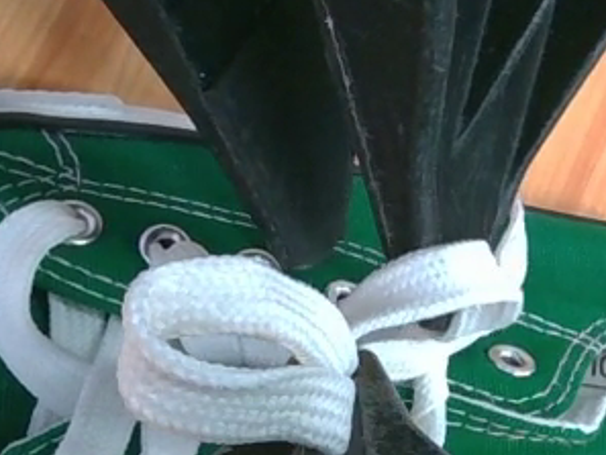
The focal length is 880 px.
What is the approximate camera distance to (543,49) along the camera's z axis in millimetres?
134

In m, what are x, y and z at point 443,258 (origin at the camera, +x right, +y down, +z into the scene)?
(0.019, 0.004, 0.121)

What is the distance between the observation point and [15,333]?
0.480ft

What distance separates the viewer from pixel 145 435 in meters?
0.152

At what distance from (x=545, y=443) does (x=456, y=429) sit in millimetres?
23

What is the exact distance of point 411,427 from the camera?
0.107 meters

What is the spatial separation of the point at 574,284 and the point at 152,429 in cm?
9.9

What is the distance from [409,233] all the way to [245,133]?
3.0 centimetres

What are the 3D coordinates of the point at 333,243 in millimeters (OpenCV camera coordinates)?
(6, 3, 157)

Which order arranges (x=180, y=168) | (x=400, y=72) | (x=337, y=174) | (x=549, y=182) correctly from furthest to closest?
(x=549, y=182) > (x=180, y=168) > (x=337, y=174) > (x=400, y=72)

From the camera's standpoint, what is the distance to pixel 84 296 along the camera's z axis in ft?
0.507

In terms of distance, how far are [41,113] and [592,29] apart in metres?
0.102

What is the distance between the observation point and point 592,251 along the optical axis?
20.4 cm

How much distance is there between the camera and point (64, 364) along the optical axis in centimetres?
14.8

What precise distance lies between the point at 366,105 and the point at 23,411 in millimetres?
83

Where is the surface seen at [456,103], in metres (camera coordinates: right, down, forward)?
(0.020, -0.016, 0.117)

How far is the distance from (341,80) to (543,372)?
0.297 ft

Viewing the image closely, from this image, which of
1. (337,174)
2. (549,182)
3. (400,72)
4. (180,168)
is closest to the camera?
(400,72)

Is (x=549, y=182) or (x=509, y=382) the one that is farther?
(x=549, y=182)

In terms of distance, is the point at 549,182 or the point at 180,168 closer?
the point at 180,168

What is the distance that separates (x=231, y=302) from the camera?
96mm

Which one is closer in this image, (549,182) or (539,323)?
(539,323)

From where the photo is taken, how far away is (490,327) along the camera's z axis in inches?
5.30
